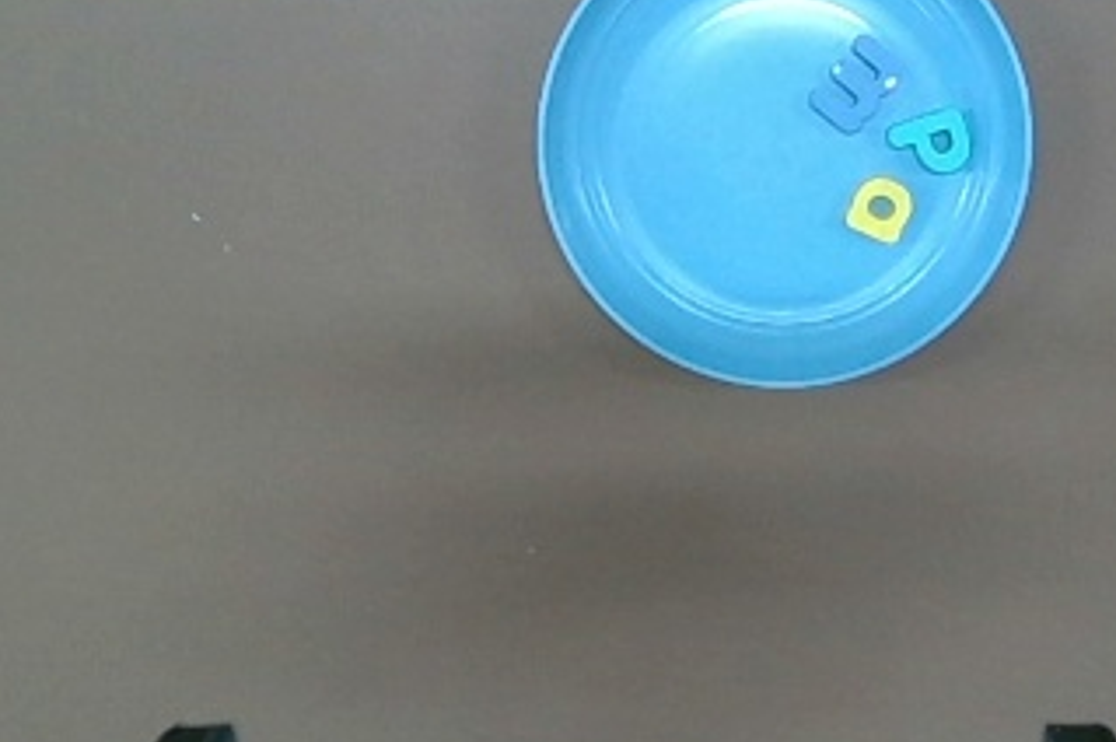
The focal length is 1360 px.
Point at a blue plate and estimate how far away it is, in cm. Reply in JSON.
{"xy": [652, 229], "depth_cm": 56.2}
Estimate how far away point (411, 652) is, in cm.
60.0
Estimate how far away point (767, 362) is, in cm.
56.0
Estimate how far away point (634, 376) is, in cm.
58.1
